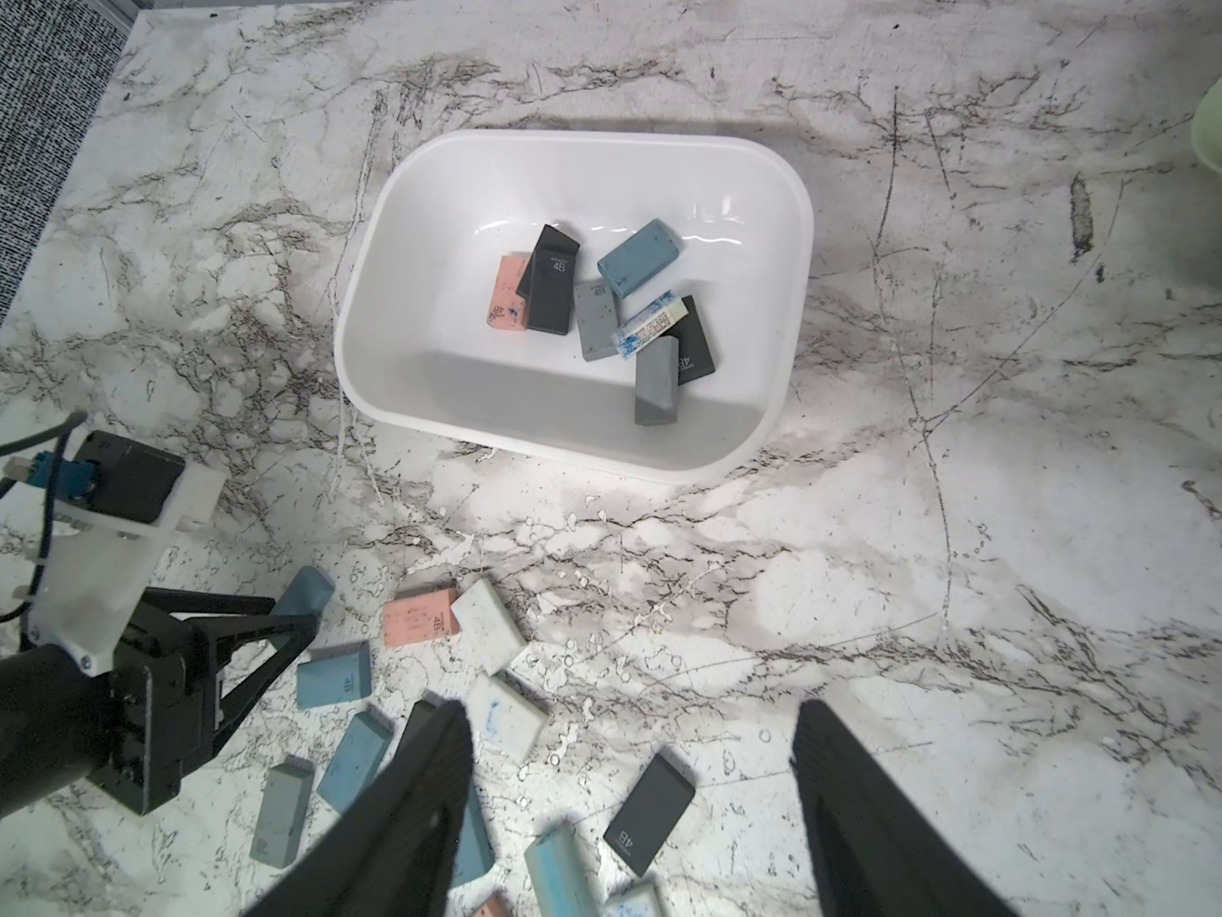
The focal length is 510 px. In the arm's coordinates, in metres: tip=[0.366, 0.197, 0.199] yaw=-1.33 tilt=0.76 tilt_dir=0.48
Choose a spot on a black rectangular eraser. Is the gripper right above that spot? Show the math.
Black rectangular eraser: at (662, 794)
Going straight down, the gripper lands at: (716, 649)
Gap right in the picture ≈ -0.028 m
Gap up in the picture ≈ -0.064 m
Picture right, in the arm's axes = (cos(yaw), sin(yaw)) = (cos(-1.33), sin(-1.33)) = (0.238, -0.971)
Picture up, in the arm's axes = (-sin(yaw), cos(yaw)) = (0.971, 0.238)
Move = gap right * picture right + gap up * picture up = -0.028 * (0.238, -0.971) + (-0.064) * (0.971, 0.238) = (-0.069, 0.012) m
New position = tip + move = (0.366, 0.197) + (-0.069, 0.012) = (0.297, 0.209) m
Distance to move = sqrt((-0.069)^2 + 0.012^2) = 0.070 m
Lined up (within 0.02 m)? 0.070 >= 0.02, so no
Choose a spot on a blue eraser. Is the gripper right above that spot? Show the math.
Blue eraser: at (647, 253)
Going straight down, the gripper lands at: (716, 649)
Gap right in the picture ≈ -0.032 m
Gap up in the picture ≈ 0.212 m
Picture right, in the arm's axes = (cos(yaw), sin(yaw)) = (cos(-1.33), sin(-1.33)) = (0.238, -0.971)
Picture up, in the arm's axes = (-sin(yaw), cos(yaw)) = (0.971, 0.238)
Move = gap right * picture right + gap up * picture up = -0.032 * (0.238, -0.971) + 0.212 * (0.971, 0.238) = (0.198, 0.082) m
New position = tip + move = (0.366, 0.197) + (0.198, 0.082) = (0.564, 0.279) m
Distance to move = sqrt(0.198^2 + 0.082^2) = 0.214 m
Lined up (within 0.02 m)? 0.214 >= 0.02, so no
